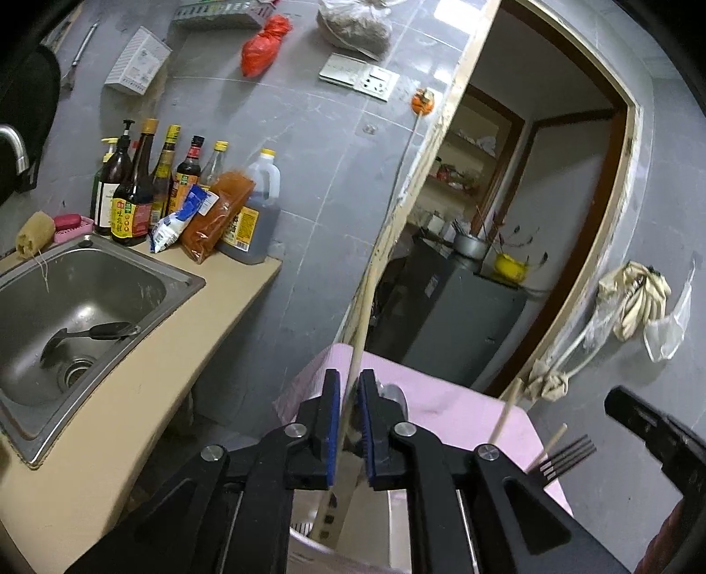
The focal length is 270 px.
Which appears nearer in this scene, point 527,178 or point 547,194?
point 547,194

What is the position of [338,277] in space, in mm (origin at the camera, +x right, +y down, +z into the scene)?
(-25, -75, 676)

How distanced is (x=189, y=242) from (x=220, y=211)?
90 mm

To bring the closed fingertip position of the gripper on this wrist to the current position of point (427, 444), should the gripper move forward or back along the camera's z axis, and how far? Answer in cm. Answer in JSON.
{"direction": "back", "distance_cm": 6.1}

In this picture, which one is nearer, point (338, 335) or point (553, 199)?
point (338, 335)

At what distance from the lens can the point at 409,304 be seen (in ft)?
4.353

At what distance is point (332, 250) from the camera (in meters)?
0.646

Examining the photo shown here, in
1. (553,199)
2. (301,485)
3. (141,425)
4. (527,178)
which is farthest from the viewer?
(527,178)

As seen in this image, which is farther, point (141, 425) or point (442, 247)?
point (442, 247)

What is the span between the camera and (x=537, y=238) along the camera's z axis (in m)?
1.176

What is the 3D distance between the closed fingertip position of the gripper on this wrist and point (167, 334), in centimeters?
28.4

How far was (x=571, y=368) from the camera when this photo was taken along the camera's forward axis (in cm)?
71.1

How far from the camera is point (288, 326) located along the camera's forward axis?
736 mm

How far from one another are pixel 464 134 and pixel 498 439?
201.5cm

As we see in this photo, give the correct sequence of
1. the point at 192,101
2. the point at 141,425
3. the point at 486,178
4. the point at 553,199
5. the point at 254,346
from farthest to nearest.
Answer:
the point at 486,178 > the point at 553,199 > the point at 254,346 > the point at 192,101 > the point at 141,425

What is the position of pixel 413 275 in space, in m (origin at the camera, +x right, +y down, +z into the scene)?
(0.335, -0.170, 1.381)

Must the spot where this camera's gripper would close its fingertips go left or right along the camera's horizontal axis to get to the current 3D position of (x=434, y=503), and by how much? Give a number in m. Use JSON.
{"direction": "right", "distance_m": 0.020}

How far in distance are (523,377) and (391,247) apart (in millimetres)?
709

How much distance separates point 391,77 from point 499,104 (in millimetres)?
1637

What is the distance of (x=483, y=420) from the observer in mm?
405

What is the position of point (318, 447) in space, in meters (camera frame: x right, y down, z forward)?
(-0.009, 0.040, 0.071)

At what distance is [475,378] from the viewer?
1.311 meters

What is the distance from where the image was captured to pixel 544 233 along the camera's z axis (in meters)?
1.126

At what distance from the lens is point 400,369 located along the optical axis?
17.60 inches

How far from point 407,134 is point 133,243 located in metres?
0.649

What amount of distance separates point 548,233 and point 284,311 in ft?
4.357

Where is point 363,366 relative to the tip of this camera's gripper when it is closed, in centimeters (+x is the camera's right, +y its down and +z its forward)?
(2.3, 5.5, 28.2)
